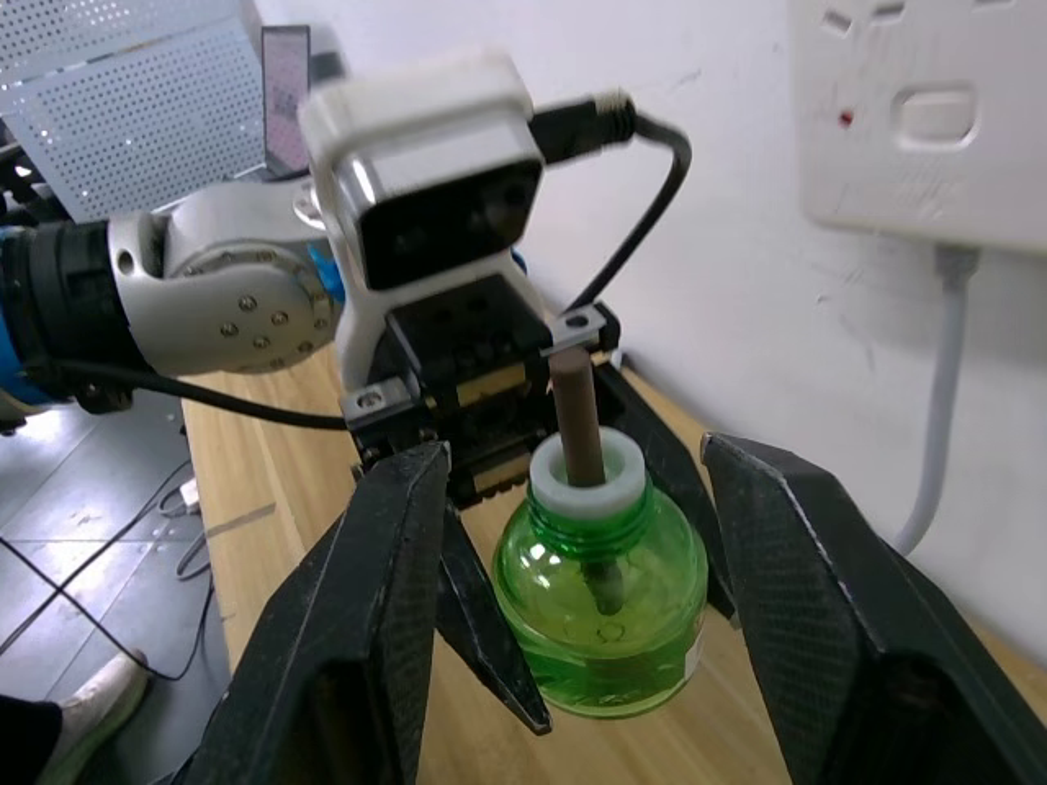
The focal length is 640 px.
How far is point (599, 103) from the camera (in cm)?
15.0
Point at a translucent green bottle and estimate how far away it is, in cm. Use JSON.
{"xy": [601, 568], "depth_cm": 10.9}
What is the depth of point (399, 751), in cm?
6.5
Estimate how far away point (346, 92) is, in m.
0.116
